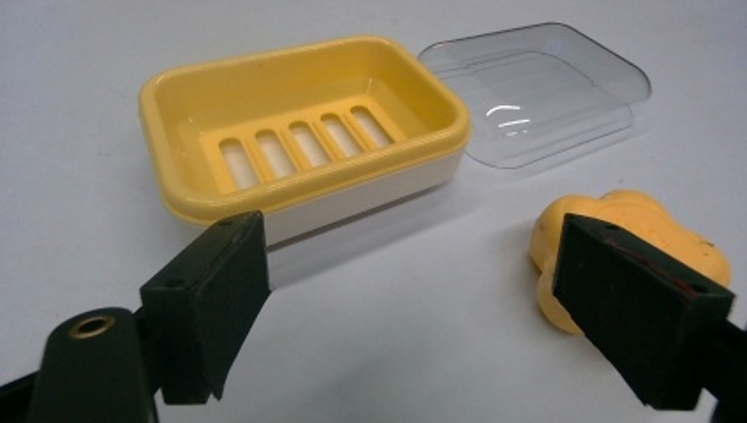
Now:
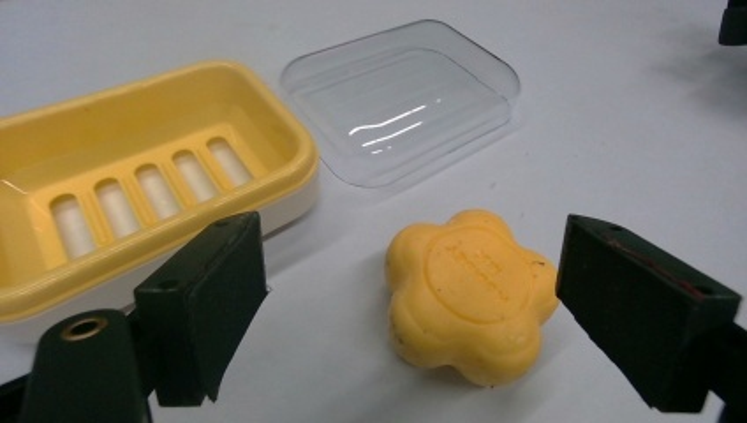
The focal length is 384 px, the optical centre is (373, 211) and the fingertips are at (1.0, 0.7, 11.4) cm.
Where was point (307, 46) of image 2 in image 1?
[431, 40]
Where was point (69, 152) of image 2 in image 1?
[239, 101]
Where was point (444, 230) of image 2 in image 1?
[604, 202]
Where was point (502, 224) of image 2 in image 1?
[660, 205]
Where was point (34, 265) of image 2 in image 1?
[211, 188]
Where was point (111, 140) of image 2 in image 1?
[273, 95]
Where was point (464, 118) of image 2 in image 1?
[588, 117]
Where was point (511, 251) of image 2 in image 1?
[676, 229]
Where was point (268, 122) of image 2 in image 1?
[418, 94]
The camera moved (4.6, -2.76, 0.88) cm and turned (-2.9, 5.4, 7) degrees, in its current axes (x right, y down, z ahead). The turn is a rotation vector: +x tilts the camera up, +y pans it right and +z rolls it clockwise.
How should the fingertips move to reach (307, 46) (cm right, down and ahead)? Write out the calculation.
Match in image 1: (431, 40)
Lens distortion: small
Corrected for the turn = (431, 40) rotated by (2.9, -5.4, -7) degrees = (373, 14)
Disparity in x = 373 - 307 = 66 px
Pixels from centre = 373 - 373 = 0 px
Depth = (focal length · move right - pixels from centre · move ahead) / disparity = (384 · 4.6 - 0 · 0.88) / 66 = (1766.4 - 0) / 66 = 1766.4 / 66 = 26.8 cm
Right of the camera = (x - centre x) · depth / focal length = (307 - 373) · 26.8 / 384 = -4.6 cm
Down from the camera = (y - centre y) · depth / focal length = (46 - 211) · 26.8 / 384 = -11.5 cm
Offset = (right, down, depth) - fingertips = (-4.6, -11.5, 26.8) - (1.0, 0.7, 11.4) = (-5.6, -12.2, 15.4) cm
Between the fingers? no
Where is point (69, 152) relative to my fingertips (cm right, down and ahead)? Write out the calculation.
Match in image 1: (239, 101)
Lens distortion: small
Corrected for the turn = (239, 101) rotated by (2.9, -5.4, -7) degrees = (180, 95)
Disparity in x = 180 - 69 = 111 px
Pixels from centre = 180 - 373 = -193 px
Depth = (focal length · move right - pixels from centre · move ahead) / disparity = (384 · 4.6 - (-193) · 0.88) / 111 = (1766.4 - (-169.84)) / 111 = 1936.24 / 111 = 17.4 cm
Right of the camera = (x - centre x) · depth / focal length = (69 - 373) · 17.4 / 384 = -13.8 cm
Down from the camera = (y - centre y) · depth / focal length = (152 - 211) · 17.4 / 384 = -2.7 cm
Offset = (right, down, depth) - fingertips = (-13.8, -2.7, 17.4) - (1.0, 0.7, 11.4) = (-14.8, -3.4, 6.0) cm
Between the fingers? no
